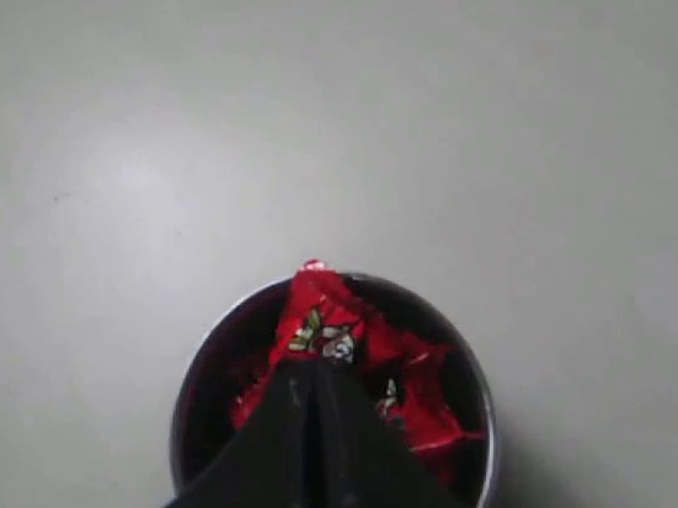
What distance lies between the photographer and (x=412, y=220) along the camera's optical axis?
21.8cm

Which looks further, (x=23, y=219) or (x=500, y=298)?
(x=23, y=219)

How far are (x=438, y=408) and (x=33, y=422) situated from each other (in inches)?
5.95

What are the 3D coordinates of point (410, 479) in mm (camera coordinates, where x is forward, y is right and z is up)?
(77, 9, -28)

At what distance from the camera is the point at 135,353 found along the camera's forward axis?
8.37 inches

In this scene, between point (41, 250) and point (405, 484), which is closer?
point (405, 484)

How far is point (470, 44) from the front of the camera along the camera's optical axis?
0.246 metres

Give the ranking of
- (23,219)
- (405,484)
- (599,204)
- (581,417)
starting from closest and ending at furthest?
(405,484) → (581,417) → (599,204) → (23,219)

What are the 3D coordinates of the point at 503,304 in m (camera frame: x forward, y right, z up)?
(0.201, 0.054, -0.016)

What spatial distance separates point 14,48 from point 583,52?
0.828 ft

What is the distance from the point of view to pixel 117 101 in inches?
10.25

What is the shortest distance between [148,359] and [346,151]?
10.6 centimetres

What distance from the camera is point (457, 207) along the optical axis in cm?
21.8

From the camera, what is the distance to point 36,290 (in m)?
0.228

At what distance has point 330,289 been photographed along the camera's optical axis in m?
0.126

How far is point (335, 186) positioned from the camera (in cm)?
22.8

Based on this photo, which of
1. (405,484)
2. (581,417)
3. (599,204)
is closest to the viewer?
(405,484)

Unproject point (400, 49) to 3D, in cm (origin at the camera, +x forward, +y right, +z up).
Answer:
(25.0, 2.5, 8.4)

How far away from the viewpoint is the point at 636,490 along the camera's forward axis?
0.175 metres

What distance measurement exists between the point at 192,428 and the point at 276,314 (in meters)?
0.031

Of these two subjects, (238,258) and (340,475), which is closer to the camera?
(340,475)

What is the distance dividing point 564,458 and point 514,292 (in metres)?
0.052

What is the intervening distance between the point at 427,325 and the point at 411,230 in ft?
0.298
